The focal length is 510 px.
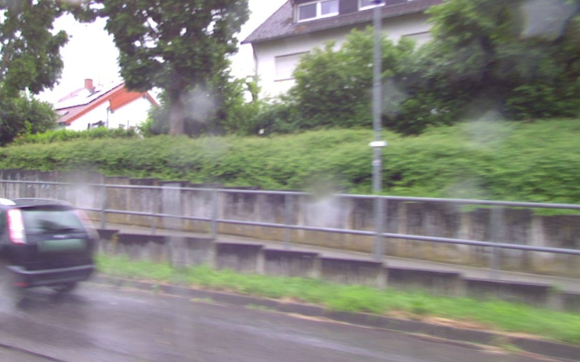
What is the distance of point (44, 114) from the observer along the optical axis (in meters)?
25.8

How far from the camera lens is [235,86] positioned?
19.6 m

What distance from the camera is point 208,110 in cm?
1936

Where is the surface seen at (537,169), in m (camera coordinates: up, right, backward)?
(0.18, 3.91, -8.96)

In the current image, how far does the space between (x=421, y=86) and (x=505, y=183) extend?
7683 mm

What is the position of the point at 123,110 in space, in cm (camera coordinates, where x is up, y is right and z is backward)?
(628, -1505, -4461)

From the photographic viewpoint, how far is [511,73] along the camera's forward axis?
49.4ft

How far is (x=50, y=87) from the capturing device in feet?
66.1

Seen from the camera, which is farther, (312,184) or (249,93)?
(249,93)

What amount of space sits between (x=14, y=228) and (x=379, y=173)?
21.5ft

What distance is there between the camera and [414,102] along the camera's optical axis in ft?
53.7

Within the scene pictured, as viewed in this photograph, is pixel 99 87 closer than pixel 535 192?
No

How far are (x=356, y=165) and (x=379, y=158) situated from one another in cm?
62

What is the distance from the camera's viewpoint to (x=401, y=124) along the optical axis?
15729 mm

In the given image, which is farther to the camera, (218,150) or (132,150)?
(132,150)

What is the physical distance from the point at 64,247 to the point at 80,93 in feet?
161

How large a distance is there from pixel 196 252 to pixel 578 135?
6657 millimetres

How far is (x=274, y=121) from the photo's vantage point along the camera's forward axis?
1787 cm

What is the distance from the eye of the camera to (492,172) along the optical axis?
926 centimetres

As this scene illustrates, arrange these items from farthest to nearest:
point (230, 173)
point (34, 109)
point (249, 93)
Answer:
point (34, 109) > point (249, 93) > point (230, 173)

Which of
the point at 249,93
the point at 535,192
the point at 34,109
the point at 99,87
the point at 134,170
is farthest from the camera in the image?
the point at 99,87

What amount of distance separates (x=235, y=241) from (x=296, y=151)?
2.52 metres

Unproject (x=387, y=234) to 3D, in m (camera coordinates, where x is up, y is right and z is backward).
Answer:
(-0.93, 1.70, -9.50)
